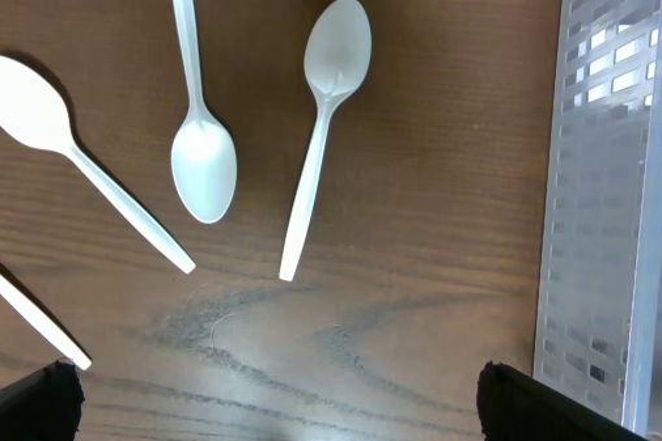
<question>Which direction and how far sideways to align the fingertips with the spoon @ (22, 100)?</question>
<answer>left by 0.146 metres</answer>
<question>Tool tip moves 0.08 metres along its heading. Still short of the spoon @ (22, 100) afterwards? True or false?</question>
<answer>true</answer>
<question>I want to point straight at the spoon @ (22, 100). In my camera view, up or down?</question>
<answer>up</answer>
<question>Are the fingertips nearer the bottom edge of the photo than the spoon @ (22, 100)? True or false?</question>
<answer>true</answer>
